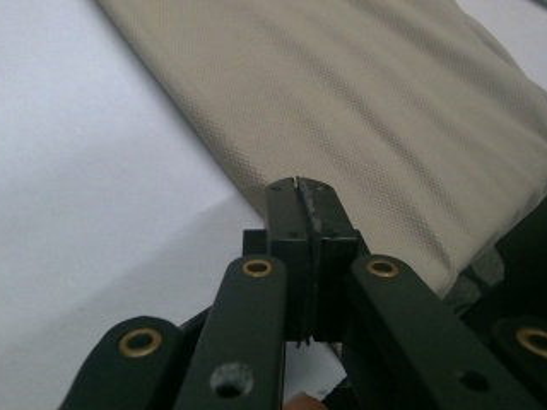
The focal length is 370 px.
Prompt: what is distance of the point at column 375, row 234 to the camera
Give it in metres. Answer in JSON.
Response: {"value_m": 0.124}

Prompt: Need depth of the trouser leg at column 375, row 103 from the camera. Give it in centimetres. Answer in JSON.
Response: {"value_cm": 16.3}

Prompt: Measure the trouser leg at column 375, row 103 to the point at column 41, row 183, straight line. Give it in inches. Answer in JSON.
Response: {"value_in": 5.2}

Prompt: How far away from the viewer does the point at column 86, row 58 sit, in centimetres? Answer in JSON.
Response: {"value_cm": 13.6}

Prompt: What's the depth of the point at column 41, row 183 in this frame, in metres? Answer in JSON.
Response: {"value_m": 0.111}

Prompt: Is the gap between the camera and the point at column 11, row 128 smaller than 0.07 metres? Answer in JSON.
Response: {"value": false}

